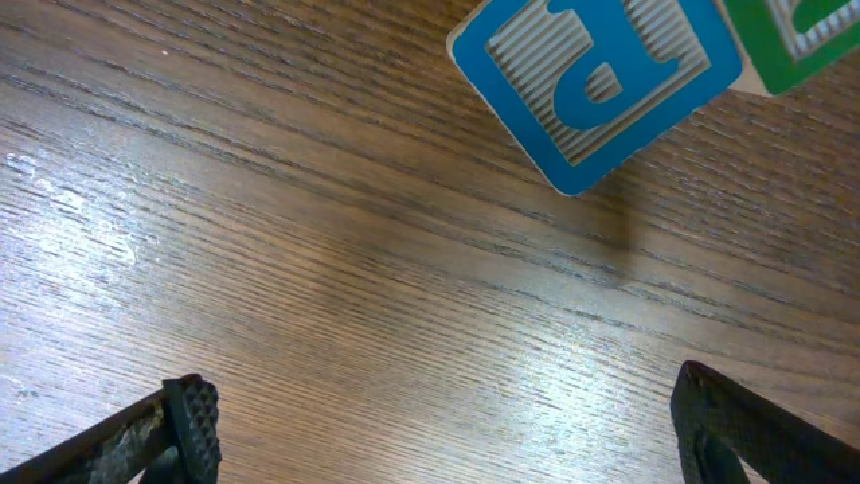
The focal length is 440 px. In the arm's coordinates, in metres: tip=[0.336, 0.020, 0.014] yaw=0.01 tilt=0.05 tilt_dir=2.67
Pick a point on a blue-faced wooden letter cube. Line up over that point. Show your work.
Blue-faced wooden letter cube: pixel (593, 71)
Where the gripper would land: (432, 331)
Error right in the picture ≈ 0.023 m
Error up in the picture ≈ 0.068 m
Picture right, in the arm's axes = (cos(yaw), sin(yaw)) = (cos(0.01), sin(0.01)) = (1.000, 0.010)
Picture up, in the arm's axes = (-sin(yaw), cos(yaw)) = (-0.010, 1.000)
Move = error right × picture right + error up × picture up = 0.023 × (1.000, 0.010) + 0.068 × (-0.010, 1.000) = (0.022, 0.068) m
Target = tip + move = (0.336, 0.020) + (0.022, 0.068) = (0.358, 0.088) m
Distance to move = √(0.022² + 0.068²) = 0.071 m
Lined up before the move (within 0.02 m)? 0.071 ≥ 0.02, so no
